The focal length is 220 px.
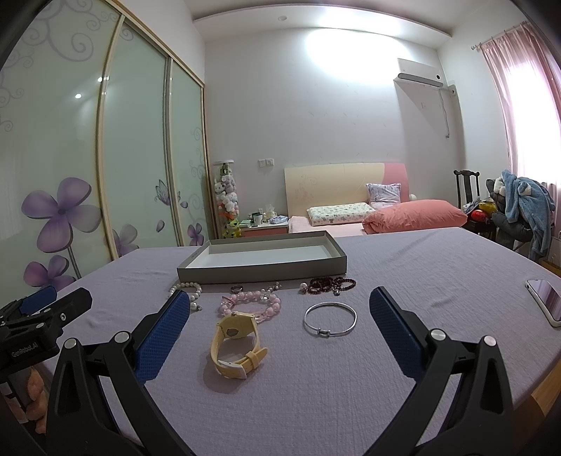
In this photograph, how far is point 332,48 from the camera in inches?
79.23

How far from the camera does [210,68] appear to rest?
7.022 ft

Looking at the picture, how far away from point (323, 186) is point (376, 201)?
607mm

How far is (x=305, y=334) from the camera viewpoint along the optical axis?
0.235 m

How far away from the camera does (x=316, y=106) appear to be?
87.08 inches

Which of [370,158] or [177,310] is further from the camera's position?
[370,158]

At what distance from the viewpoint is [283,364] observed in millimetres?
190

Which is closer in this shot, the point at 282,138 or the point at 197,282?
the point at 197,282

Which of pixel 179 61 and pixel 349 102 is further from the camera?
pixel 349 102

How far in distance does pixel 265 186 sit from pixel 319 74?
5.149ft

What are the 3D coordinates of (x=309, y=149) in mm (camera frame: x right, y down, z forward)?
(333, -886, 2321)

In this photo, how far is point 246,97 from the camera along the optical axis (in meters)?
2.219

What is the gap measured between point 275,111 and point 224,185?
104.1cm

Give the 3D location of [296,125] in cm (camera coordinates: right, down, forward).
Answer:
(18.9, -116.6, 227.1)

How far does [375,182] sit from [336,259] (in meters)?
2.227

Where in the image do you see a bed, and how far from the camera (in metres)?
(336,228), 1.804 metres

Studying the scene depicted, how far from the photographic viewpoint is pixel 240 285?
1.247 ft

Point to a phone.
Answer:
(545, 305)

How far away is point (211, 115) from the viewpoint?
227.6cm
